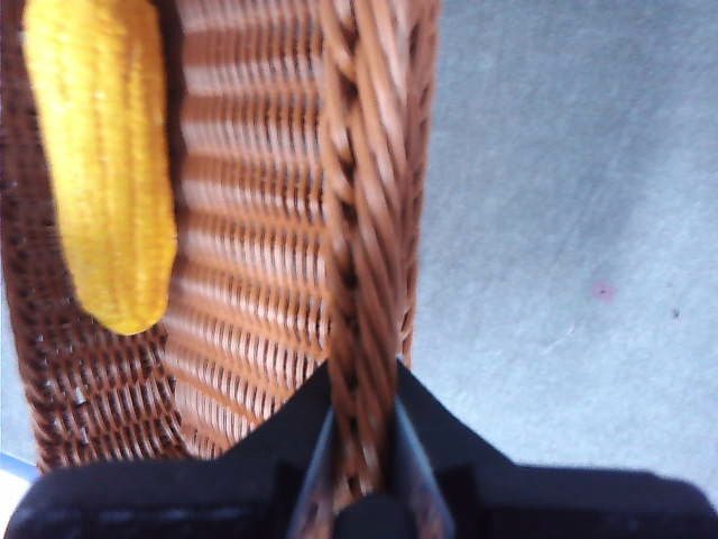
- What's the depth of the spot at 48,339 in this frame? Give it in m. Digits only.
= 0.224
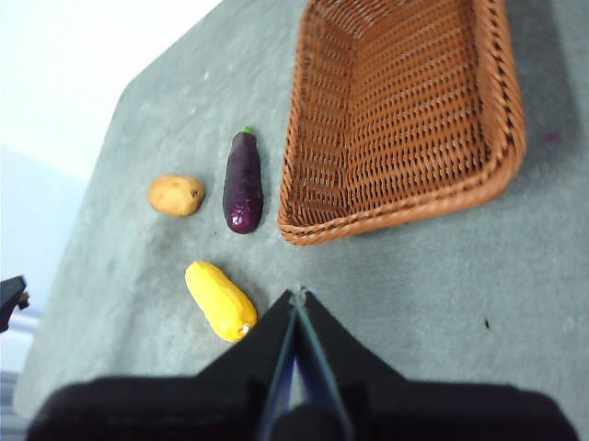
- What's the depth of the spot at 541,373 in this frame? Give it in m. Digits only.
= 0.238
